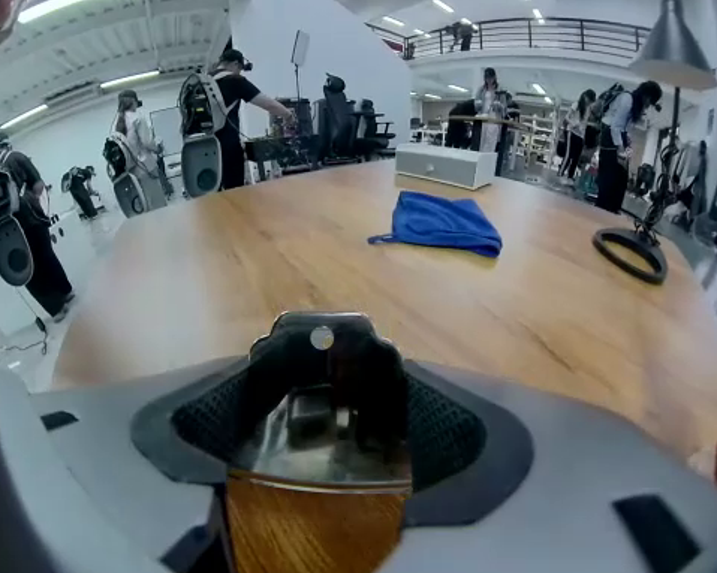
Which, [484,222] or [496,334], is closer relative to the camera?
[496,334]

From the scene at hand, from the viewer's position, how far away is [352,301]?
196 millimetres

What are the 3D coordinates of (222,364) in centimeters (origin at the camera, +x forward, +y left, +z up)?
(7.5, 5.0, -3.1)

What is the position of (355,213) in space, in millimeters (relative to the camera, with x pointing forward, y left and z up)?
(361, 4, 121)

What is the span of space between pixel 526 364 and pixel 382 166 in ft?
2.404

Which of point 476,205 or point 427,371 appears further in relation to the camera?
point 476,205

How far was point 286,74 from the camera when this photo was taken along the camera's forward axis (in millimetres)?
2050

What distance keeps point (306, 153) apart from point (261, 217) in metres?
1.501

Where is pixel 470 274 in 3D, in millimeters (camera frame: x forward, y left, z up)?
(227, -117, 10)

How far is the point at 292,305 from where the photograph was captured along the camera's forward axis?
190mm

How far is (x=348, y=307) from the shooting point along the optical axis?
7.50 inches

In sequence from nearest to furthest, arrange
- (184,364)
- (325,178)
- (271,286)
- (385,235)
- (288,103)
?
(184,364) → (271,286) → (385,235) → (325,178) → (288,103)

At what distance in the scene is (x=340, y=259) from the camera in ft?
0.816

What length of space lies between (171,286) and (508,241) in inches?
16.84

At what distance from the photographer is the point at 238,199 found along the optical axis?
1.484 ft

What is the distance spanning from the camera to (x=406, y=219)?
0.306m

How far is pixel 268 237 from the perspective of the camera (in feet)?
0.968

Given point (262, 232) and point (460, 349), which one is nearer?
point (460, 349)

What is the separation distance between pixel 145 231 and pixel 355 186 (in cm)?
47.6

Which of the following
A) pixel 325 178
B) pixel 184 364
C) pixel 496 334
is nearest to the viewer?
pixel 184 364

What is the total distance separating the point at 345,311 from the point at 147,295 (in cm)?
21.9

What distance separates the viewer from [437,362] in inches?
5.99

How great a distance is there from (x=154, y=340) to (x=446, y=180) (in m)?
0.613
